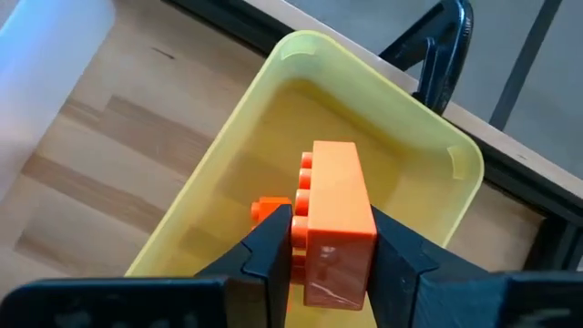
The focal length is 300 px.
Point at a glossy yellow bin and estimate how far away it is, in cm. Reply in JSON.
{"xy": [428, 147], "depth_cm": 18.3}
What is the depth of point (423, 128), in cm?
16.7
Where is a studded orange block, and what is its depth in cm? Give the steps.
Pixel: (334, 219)
Edge pixels: (292, 222), (375, 227)
Size in pixels = √((375 − 292)² + (227 − 222)²) = 83 px
Physical size ≈ 2.4 cm
Depth = focal length × physical size / size in pixels = 300 × 2.4 / 83 = 8.7 cm
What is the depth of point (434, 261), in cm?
6.4
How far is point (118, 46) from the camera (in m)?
0.193
